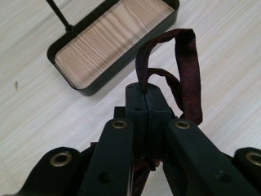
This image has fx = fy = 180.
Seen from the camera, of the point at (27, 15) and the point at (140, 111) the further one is the point at (27, 15).
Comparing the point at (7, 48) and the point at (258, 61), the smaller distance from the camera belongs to the point at (258, 61).
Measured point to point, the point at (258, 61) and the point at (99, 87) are 22.4 cm apart.
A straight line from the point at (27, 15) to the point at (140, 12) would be 22.4 cm long.
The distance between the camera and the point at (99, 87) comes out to 26.3 cm.
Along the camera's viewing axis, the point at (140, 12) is 28.5 cm out.
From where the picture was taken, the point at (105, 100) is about 26.0 cm away.
